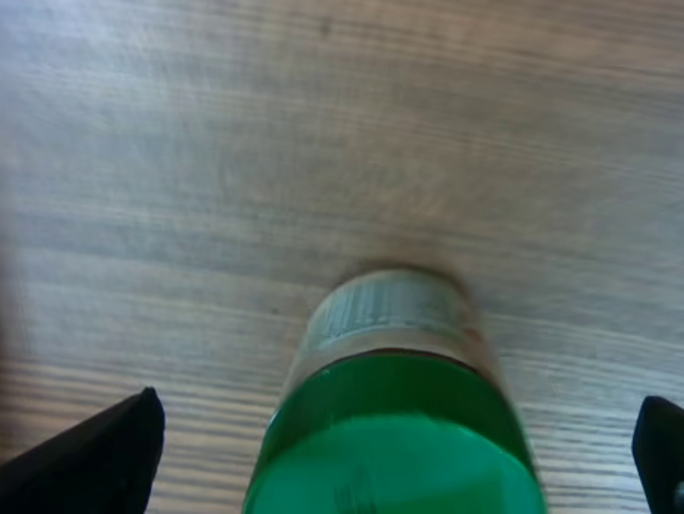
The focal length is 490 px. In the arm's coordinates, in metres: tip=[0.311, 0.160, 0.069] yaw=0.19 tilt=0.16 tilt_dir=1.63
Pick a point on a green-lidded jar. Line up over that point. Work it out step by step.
Green-lidded jar: at (394, 440)
Where the gripper would land: (397, 420)
Offset right in the image: about -0.001 m
Offset up in the image: about -0.003 m
Image right, in the arm's axes = (cos(yaw), sin(yaw)) = (cos(0.19), sin(0.19)) = (0.982, 0.189)
Image up, in the arm's axes = (-sin(yaw), cos(yaw)) = (-0.189, 0.982)
Move = offset right * image right + offset up * image up = -0.001 * (0.982, 0.189) + (-0.003) * (-0.189, 0.982) = (0.000, -0.003) m
New position = tip + move = (0.311, 0.160) + (0.000, -0.003) = (0.311, 0.157) m
Length of the move = sqrt(0.000^2 + (-0.003)^2) = 0.003 m
Lined up before the move (within 0.02 m)? 0.003 < 0.02, so yes
